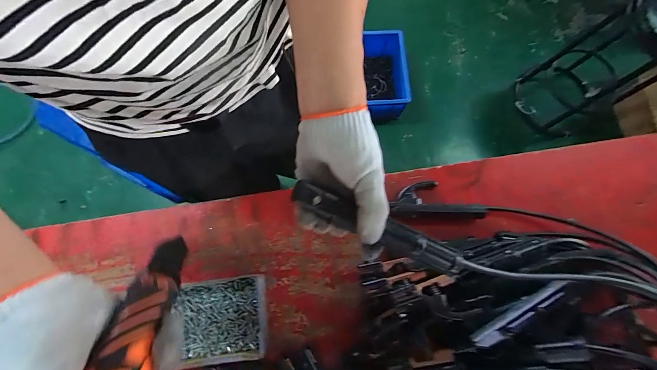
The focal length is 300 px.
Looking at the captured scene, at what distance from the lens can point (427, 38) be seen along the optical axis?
149.5 centimetres

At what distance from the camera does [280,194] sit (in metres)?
0.56

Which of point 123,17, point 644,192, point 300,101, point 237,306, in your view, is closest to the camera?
point 123,17

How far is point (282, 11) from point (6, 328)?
381 millimetres

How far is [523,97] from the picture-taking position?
1.50 m

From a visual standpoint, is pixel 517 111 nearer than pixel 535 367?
No

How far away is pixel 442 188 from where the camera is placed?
569mm

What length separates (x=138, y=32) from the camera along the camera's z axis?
0.23 meters

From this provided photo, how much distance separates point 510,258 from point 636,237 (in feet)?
1.26

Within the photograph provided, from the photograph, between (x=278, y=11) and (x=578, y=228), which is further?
(x=578, y=228)

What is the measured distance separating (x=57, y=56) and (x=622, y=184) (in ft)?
2.97

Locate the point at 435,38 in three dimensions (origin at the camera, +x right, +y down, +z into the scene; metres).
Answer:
(0.535, -0.731, 1.498)

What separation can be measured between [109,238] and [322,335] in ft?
1.35

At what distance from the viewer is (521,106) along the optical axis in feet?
4.66

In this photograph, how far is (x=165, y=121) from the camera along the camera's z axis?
352 millimetres

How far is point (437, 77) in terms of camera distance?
4.763ft

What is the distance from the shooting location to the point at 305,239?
540 mm

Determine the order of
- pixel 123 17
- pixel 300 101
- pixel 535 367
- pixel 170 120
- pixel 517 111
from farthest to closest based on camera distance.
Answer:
pixel 517 111 > pixel 535 367 > pixel 170 120 > pixel 300 101 > pixel 123 17

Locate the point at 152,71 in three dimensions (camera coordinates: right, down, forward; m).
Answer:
(-0.148, -0.095, 0.249)

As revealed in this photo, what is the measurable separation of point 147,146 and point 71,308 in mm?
275

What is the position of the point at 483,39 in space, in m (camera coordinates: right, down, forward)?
(0.815, -0.762, 1.570)

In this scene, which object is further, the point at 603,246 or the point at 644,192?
the point at 644,192

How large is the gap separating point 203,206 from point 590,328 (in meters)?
0.64
